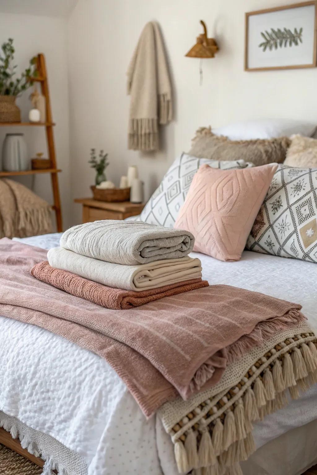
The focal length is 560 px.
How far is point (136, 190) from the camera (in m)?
3.34
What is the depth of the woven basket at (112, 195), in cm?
336.3
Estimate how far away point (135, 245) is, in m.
1.54
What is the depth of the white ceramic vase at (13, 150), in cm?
361.1
